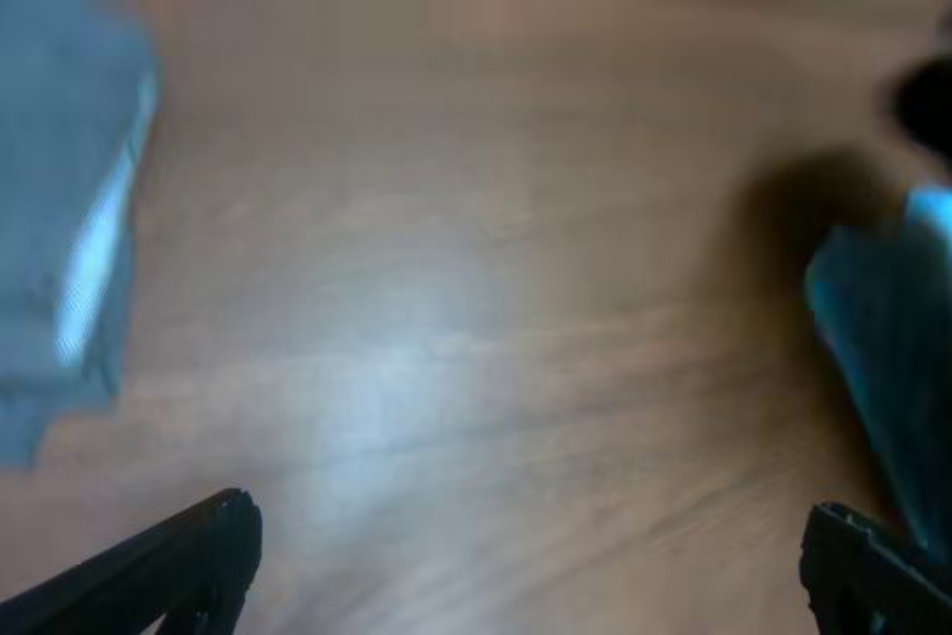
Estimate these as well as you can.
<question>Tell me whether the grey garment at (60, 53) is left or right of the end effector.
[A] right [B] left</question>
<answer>[B] left</answer>
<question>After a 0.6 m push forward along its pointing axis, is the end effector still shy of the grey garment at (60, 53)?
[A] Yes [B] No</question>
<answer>[B] No</answer>
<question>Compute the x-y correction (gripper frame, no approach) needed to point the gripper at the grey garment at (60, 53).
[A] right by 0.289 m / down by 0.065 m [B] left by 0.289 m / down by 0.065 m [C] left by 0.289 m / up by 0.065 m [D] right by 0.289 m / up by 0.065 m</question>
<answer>[C] left by 0.289 m / up by 0.065 m</answer>
